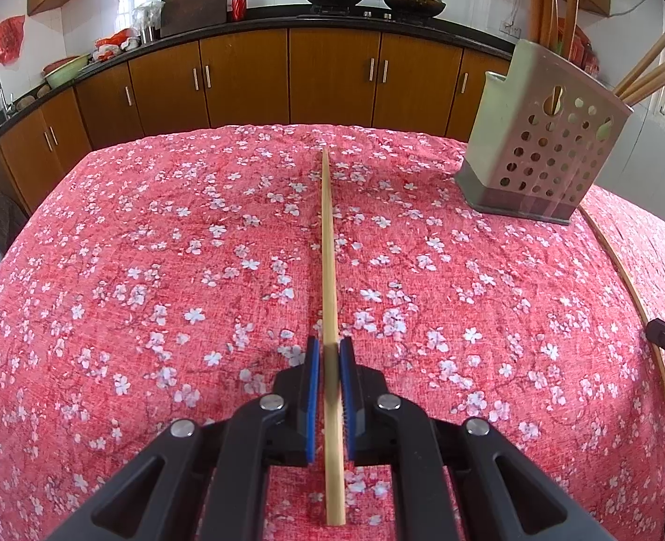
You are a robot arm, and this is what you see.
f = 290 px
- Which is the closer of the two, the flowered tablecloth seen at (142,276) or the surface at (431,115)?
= flowered tablecloth seen at (142,276)
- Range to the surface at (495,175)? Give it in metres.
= 0.188
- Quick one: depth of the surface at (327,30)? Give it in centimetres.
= 87.3
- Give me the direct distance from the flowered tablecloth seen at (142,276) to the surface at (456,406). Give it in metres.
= 0.190
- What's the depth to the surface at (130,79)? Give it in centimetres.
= 88.0
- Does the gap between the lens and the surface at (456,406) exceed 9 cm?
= Yep.
